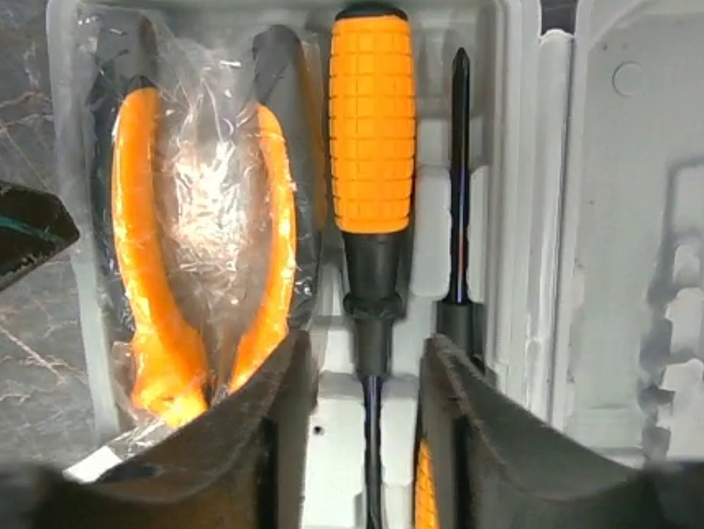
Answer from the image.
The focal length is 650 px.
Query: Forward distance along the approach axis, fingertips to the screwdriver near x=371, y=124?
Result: The screwdriver near x=371, y=124 is 47 millimeters ahead.
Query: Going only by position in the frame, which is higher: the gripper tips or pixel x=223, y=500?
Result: The gripper tips are higher in the frame.
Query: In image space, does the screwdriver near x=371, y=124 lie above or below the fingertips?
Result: In the image, the screwdriver near x=371, y=124 is above the fingertips.
